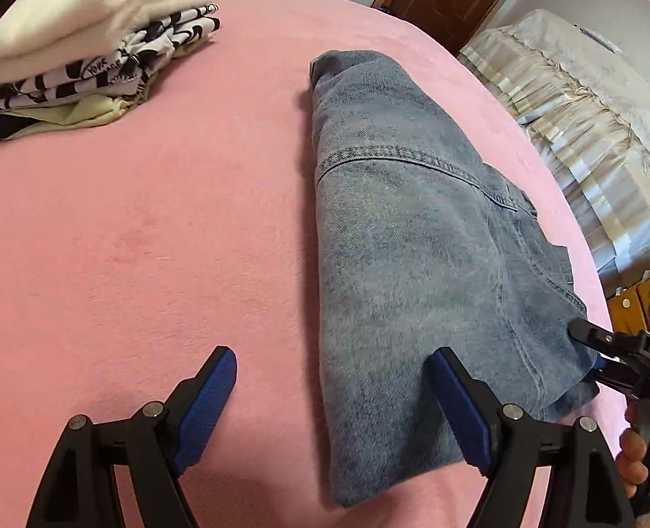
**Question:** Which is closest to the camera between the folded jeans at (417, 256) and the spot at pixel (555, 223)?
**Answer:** The folded jeans at (417, 256).

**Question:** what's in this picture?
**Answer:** a folded blue-grey denim garment lies on a pink fabric surface, with black grippers with blue pads in front of it and a stack of folded cloth items at the top left.

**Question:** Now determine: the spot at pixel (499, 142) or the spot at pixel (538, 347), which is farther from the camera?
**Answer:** The spot at pixel (499, 142).

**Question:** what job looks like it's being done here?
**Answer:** it looks like a denim garment is being folded with grippers.

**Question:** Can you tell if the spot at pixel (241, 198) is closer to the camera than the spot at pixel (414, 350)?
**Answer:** No.

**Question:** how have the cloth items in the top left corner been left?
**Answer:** folded and stacked

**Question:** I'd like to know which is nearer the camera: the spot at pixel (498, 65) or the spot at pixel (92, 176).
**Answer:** The spot at pixel (92, 176).

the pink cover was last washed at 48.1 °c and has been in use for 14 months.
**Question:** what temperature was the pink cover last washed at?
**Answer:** it was last washed at 48.1 °c.

